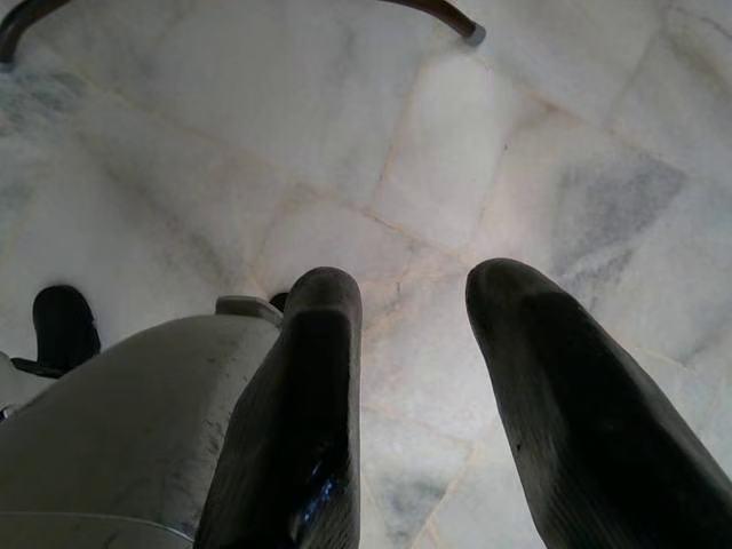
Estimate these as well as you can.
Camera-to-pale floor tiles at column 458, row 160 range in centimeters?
65 centimeters

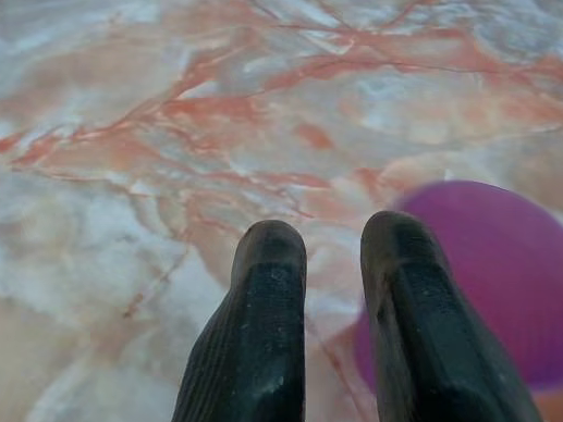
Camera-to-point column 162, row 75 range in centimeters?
31 centimeters

